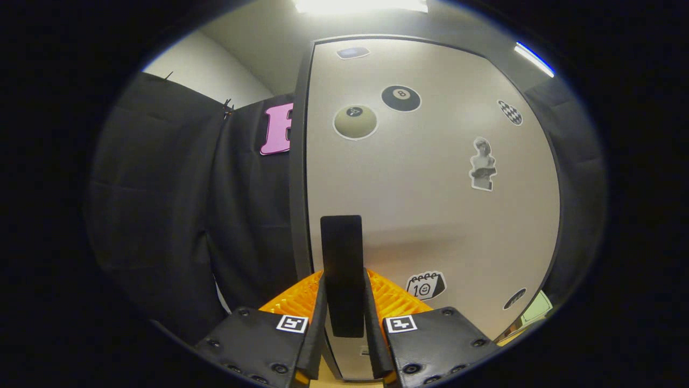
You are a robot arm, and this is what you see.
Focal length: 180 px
<question>Report the point-to-point distance between the black door handle at [342, 269] and the sticker-dotted cabinet door at [430, 215]. Reply in plain English.</question>
<answer>The vector from the black door handle at [342, 269] to the sticker-dotted cabinet door at [430, 215] has a length of 9.4 centimeters.</answer>
<question>Distance of the sticker-dotted cabinet door at [430, 215] from the lens? Reply in plain English.</question>
<answer>The scene depth at the sticker-dotted cabinet door at [430, 215] is 14.2 centimeters.</answer>
<question>Depth estimate for the black door handle at [342, 269], please. Reply in plain English.</question>
<answer>From the lens, the black door handle at [342, 269] is about 11.6 centimeters away.</answer>
<question>Estimate the camera's range to the point at [264, 127]. Reply in plain English.</question>
<answer>The point at [264, 127] appears at a camera distance of 73.3 centimeters.</answer>
<question>Between the point at [262, 248] and the point at [264, 127], what's the distance? Reply in plain English.</question>
<answer>Measured in 3D, the distance from the point at [262, 248] to the point at [264, 127] is 65.3 centimeters.</answer>
<question>what is distance of the point at [237, 182] to the camera
Reply in plain English.</question>
<answer>The point at [237, 182] appears at a camera distance of 69.8 centimeters.</answer>
